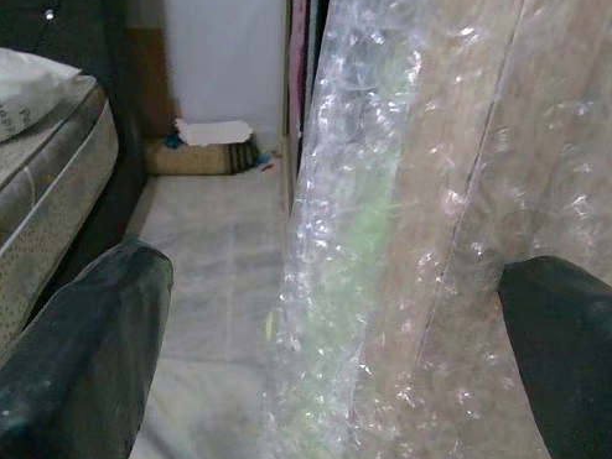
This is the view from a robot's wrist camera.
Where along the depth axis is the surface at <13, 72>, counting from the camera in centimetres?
94.7 cm

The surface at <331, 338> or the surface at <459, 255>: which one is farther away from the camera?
the surface at <331, 338>

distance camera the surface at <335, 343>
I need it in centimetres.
12.3 cm

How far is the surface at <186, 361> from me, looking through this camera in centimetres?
103.0 cm

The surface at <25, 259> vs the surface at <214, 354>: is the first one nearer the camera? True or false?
true

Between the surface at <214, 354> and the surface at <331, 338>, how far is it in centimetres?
97.4 cm

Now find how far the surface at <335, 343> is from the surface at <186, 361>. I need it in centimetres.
97.3 cm

